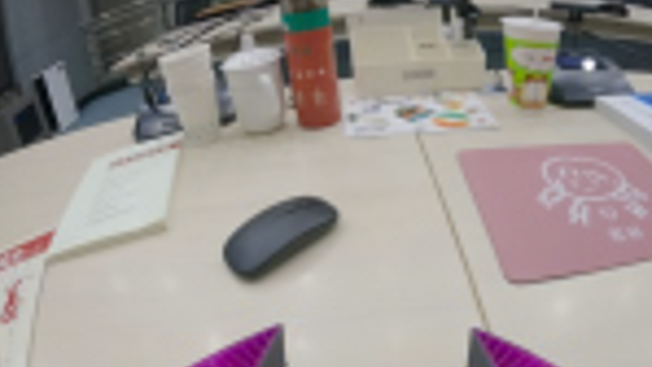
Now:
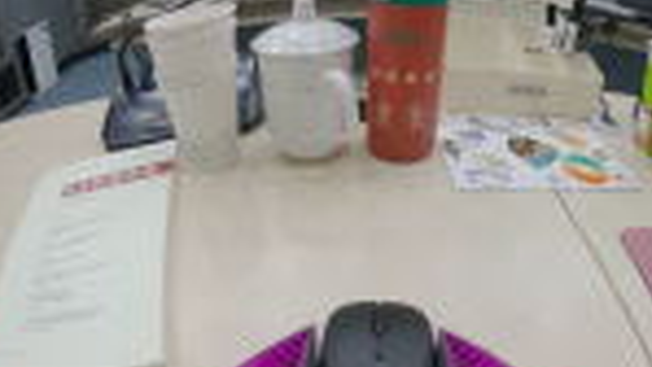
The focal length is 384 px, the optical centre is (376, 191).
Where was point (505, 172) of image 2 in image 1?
[382, 126]
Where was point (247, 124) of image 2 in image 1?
[227, 117]
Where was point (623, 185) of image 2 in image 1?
[481, 126]
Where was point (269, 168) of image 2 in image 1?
[237, 140]
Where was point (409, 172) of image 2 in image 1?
[320, 133]
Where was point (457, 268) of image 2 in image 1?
[329, 175]
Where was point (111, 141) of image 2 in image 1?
[141, 135]
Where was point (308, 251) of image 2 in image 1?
[249, 174]
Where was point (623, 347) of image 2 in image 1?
[427, 210]
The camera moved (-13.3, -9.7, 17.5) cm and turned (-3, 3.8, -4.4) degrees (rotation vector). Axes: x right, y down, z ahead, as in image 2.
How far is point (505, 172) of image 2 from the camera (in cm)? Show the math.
Match in image 1: (382, 126)
Lens distortion: small
With the camera's turn undone = (382, 126) rotated by (3, -3.8, 4.4) degrees = (362, 105)
Parallax in x = 362 - 505 = -143 px
Pixels from centre = 362 - 376 = -14 px
Depth = (focal length * move right - pixels from centre * move ahead) / parallax = (384 * (-13.3) - (-14) * 17.5) / (-143) = (-5107.2 - (-245)) / (-143) = -4862.2 / (-143) = 34.0 cm
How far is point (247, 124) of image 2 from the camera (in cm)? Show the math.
Match in image 1: (227, 117)
Lens distortion: too large to triangulate
Depth by eye: about 38.1 cm
